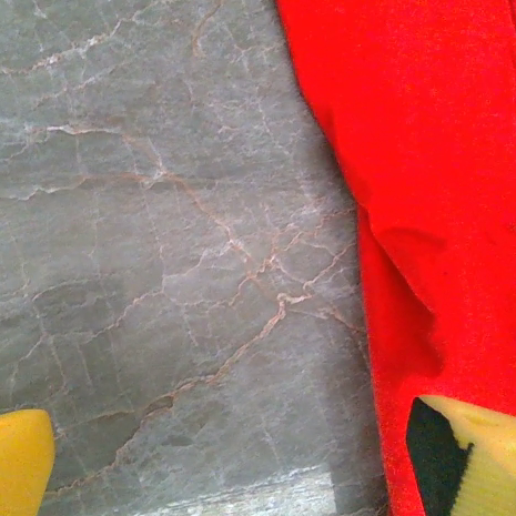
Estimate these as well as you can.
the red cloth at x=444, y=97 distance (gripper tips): 17.6cm
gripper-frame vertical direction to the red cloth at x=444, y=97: up
